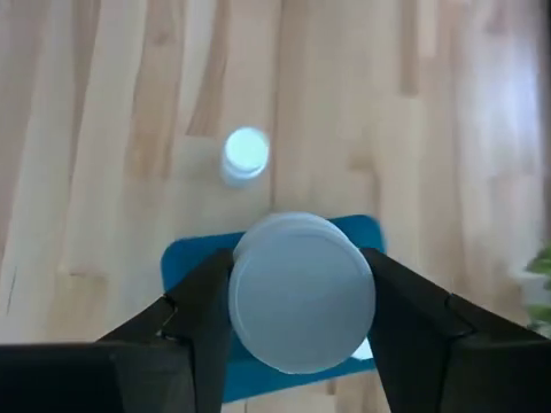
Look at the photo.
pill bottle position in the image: (302, 291)
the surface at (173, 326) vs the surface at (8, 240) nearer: the surface at (173, 326)
